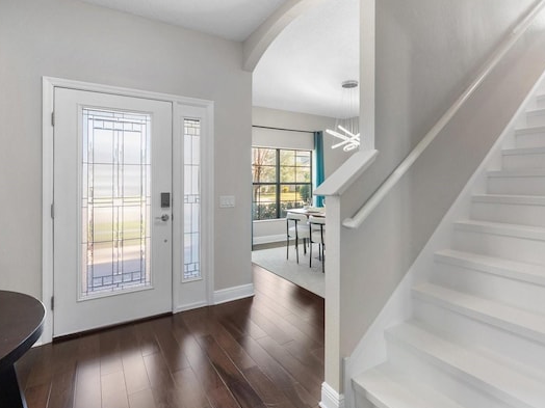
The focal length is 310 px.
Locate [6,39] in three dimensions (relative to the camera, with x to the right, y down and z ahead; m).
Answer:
(-1.92, -1.19, 2.29)

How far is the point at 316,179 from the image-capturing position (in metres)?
7.19

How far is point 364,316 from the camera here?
5.68 feet

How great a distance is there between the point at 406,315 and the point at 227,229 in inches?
76.3

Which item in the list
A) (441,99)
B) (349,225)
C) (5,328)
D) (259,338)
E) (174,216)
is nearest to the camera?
(5,328)

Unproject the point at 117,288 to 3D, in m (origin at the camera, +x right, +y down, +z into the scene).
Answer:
(-1.35, 0.73, 2.77)

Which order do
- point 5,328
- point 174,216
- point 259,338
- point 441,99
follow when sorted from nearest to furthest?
point 5,328, point 441,99, point 259,338, point 174,216

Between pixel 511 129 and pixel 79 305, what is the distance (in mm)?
3799

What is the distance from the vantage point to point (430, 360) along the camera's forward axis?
153cm

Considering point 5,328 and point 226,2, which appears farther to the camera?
point 226,2

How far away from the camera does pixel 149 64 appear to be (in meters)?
2.80

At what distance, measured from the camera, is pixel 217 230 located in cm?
321

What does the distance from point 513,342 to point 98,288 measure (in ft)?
9.53

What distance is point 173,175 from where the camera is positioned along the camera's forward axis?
293 cm

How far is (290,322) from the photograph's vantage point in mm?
2770

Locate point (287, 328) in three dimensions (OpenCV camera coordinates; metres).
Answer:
(0.13, 1.06, 2.65)

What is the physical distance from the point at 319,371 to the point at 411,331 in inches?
26.4

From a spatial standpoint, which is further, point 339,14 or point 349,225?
point 339,14

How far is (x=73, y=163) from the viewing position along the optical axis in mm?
2545

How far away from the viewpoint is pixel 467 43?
215cm

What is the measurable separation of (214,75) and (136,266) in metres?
1.98

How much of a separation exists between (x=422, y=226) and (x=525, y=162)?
1.04 meters

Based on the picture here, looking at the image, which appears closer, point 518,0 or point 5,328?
point 5,328
